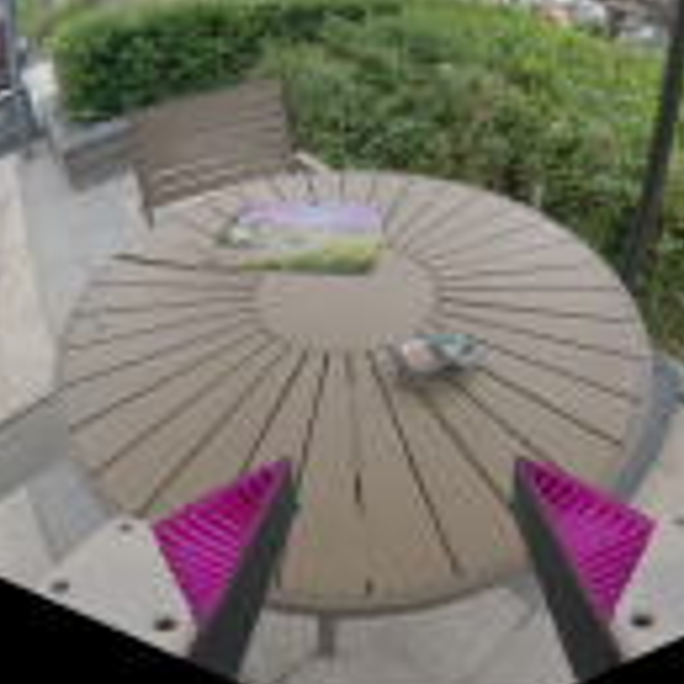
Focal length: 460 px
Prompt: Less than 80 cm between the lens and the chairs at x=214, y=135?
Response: no

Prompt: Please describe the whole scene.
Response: A round, slatted brown table stands on a paved patio, with a slatted chair behind it and green hedges beyond. On the table are a colourful flat item with a landscape-like picture and a small greyish bundle. The two gripper fingers, with ridged magenta inner surfaces, reach in from the bottom of the view.

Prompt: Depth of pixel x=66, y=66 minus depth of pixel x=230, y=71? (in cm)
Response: -66.7

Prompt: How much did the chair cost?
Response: The photo can't show what the chair cost.

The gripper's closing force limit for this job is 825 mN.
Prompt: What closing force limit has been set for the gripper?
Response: 825 mN

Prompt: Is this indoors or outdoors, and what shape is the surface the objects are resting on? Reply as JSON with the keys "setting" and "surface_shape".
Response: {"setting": "outdoors", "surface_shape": "round"}

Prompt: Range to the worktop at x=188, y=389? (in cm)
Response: 51.5

